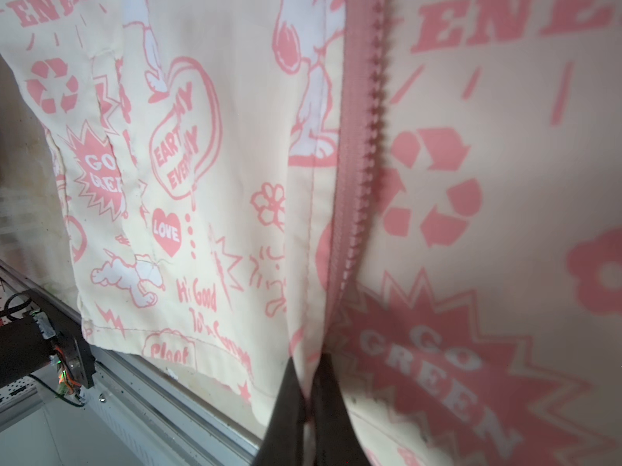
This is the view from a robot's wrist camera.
### What's the z-distance of the spot at [21, 70] from the camera? A rough figure will do.
0.16m

### farther from camera: the spot at [537, 362] or the spot at [215, 391]?
The spot at [215, 391]

### Is it more than 0.15m from the camera to the spot at [528, 407]? True or false?
False

### Estimate how far from the lens the spot at [168, 209] is. A rough figure will do.
0.13m

